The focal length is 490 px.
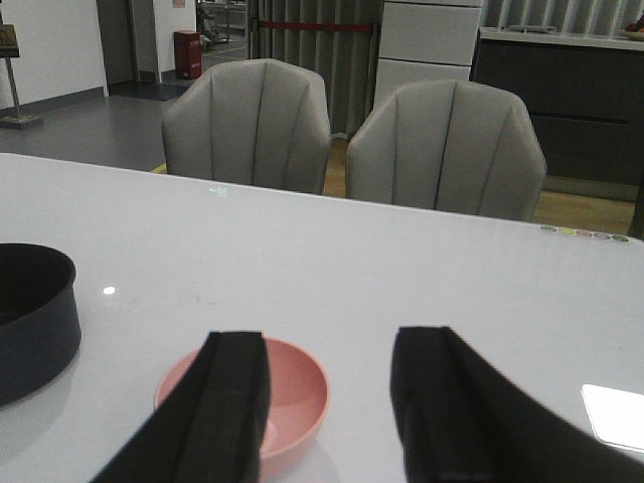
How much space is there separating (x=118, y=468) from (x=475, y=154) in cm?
127.8

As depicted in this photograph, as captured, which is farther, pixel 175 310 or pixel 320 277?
pixel 320 277

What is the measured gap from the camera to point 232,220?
811mm

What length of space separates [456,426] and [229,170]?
141.5cm

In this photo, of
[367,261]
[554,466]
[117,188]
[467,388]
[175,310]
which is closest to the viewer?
[554,466]

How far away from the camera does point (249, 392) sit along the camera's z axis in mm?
91

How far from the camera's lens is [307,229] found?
795mm

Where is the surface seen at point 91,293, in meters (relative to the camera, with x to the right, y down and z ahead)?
(-0.273, 0.076, 0.597)

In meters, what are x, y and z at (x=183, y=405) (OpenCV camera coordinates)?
(-0.023, 0.030, 0.084)

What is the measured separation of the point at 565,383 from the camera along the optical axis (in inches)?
19.80

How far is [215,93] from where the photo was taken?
139.7 cm

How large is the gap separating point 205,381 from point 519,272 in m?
0.691

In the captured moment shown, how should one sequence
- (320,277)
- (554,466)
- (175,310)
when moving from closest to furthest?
(554,466) < (175,310) < (320,277)

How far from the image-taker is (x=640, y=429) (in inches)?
17.86

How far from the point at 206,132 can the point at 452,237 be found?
2.826 feet

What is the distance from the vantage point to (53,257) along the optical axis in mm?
523

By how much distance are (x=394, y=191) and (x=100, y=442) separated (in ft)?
3.378

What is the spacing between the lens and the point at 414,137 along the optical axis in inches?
50.78

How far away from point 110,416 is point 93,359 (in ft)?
0.263

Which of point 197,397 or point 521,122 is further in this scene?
point 521,122

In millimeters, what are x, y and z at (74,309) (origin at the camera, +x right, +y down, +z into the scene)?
(-237, 77, 483)

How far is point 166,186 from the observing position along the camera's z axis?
934 millimetres
